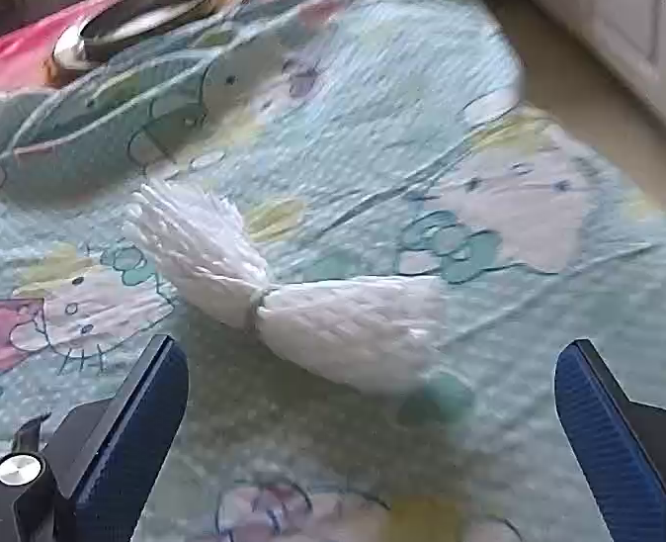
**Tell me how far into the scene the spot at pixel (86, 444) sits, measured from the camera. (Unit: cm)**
8.7

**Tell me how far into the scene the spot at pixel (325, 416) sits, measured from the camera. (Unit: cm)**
21.6

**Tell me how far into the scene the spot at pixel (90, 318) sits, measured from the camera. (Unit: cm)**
27.3

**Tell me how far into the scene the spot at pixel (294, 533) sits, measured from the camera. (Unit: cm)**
18.9

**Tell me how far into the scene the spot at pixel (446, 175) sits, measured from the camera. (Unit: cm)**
27.8

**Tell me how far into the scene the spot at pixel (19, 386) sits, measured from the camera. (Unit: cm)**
25.4

